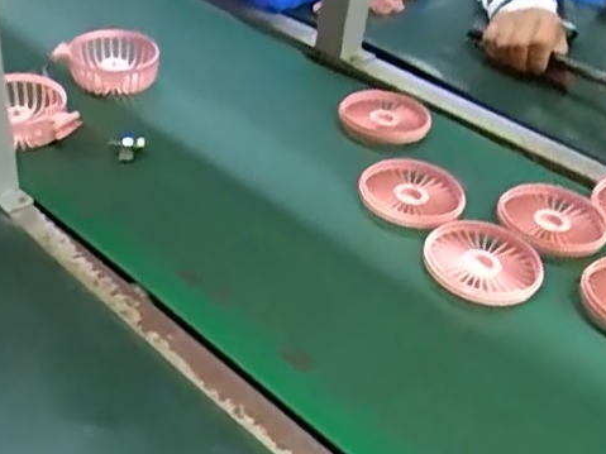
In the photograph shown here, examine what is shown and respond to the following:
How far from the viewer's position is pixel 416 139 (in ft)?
2.442

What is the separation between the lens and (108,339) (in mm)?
477

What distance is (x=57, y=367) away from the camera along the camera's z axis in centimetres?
46.5

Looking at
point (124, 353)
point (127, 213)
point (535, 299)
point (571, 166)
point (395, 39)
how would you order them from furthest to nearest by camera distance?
point (395, 39) → point (571, 166) → point (127, 213) → point (535, 299) → point (124, 353)

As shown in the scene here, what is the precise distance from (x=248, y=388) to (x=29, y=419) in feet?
0.451

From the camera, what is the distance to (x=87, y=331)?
48.1 centimetres

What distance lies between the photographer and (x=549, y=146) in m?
0.739

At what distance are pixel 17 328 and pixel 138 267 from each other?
0.494 ft

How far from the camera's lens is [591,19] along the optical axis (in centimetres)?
109.5

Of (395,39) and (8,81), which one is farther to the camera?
(395,39)

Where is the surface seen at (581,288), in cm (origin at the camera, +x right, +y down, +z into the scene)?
(20.7, 4.8, 58.2)

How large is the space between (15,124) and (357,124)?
0.318 m

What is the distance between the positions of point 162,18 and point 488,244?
2.033ft

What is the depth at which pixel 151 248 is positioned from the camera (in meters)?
0.610

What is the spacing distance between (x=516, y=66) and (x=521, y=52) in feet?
0.052

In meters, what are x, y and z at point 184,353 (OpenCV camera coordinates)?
(-0.078, 0.082, 0.478)

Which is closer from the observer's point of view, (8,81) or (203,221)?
(203,221)

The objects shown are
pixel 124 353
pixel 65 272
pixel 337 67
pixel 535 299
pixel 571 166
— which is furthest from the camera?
pixel 337 67

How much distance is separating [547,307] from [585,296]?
32 millimetres

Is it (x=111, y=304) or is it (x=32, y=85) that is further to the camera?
(x=32, y=85)

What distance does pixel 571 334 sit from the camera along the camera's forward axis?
1.821 ft

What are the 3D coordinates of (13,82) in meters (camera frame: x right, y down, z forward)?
(-0.264, -0.131, 0.670)

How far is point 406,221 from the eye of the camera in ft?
2.020
